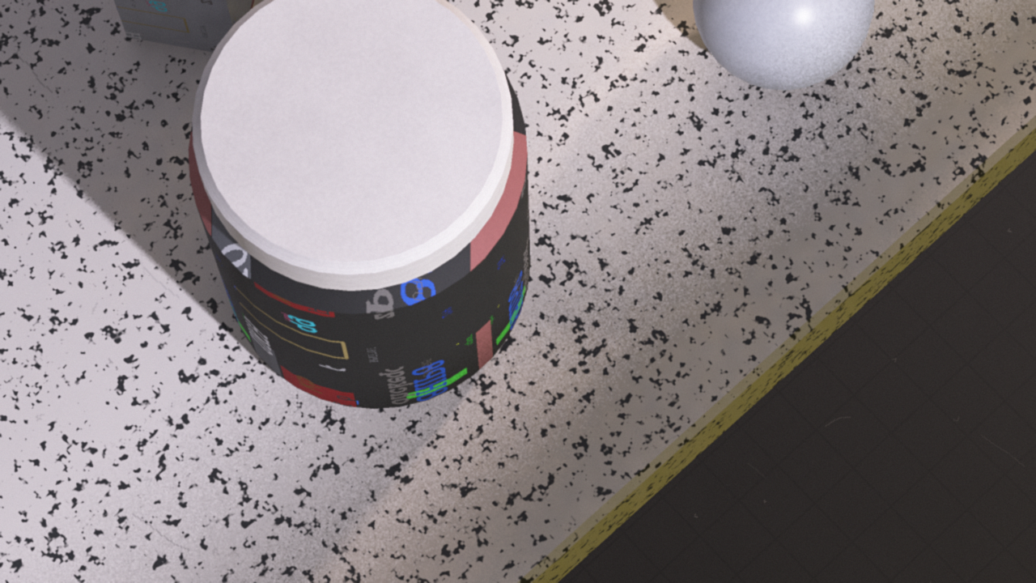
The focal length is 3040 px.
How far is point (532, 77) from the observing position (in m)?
0.737

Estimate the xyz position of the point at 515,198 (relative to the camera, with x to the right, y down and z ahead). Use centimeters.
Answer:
(0.0, -1.9, 64.0)

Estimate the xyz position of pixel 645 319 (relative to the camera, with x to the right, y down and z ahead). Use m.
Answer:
(0.030, 0.007, 0.718)

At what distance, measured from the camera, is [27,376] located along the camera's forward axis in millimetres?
716

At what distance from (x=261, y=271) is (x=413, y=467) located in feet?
0.300

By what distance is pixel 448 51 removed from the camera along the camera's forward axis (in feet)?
2.064

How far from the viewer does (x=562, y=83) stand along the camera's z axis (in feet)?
2.415

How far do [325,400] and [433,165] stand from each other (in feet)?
0.337

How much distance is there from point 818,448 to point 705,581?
0.080 metres

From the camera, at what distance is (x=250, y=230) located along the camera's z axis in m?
0.619

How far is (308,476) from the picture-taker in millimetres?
708

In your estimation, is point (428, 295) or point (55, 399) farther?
point (55, 399)

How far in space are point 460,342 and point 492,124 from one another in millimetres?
70

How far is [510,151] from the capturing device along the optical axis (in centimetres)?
62.7

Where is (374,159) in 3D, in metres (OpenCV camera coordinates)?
(-0.029, -0.027, 0.622)

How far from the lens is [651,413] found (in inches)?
28.01

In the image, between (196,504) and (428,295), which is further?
(196,504)

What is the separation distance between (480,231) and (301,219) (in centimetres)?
4.0

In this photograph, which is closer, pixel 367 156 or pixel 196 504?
pixel 367 156

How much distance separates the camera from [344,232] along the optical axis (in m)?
0.618

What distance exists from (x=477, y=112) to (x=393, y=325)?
0.168 ft
